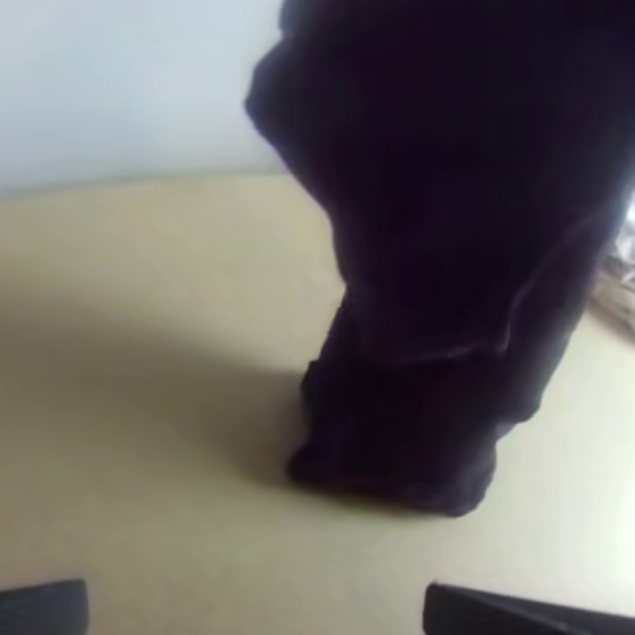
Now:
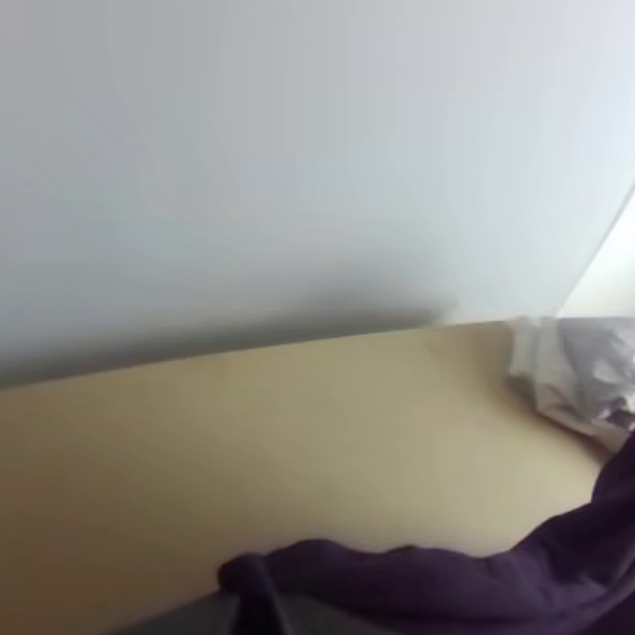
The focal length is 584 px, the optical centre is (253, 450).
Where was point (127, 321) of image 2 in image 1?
[104, 158]
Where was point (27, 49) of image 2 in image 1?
out of view
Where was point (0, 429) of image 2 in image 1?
out of view
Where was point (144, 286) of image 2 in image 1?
[121, 121]
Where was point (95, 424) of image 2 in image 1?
[60, 231]
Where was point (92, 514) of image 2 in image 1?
[47, 304]
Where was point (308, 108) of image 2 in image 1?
out of view
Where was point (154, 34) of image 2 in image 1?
out of view
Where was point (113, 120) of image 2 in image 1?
out of view
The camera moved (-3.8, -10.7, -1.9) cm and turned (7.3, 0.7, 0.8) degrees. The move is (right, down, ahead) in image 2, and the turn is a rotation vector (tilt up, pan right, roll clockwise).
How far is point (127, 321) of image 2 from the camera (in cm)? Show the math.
In image 1: (104, 158)
Lens distortion: too large to triangulate
Depth: about 65.2 cm
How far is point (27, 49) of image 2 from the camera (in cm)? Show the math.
In image 1: out of view, so can't triangulate
Depth: about 36.6 cm
